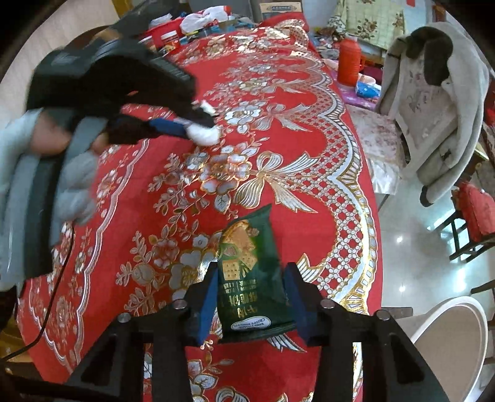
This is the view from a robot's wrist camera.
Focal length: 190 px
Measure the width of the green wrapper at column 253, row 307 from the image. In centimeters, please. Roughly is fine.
4
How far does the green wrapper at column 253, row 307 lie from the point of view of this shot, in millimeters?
95
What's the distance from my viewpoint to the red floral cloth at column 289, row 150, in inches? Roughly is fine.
7
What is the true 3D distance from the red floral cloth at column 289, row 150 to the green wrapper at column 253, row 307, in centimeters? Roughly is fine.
15
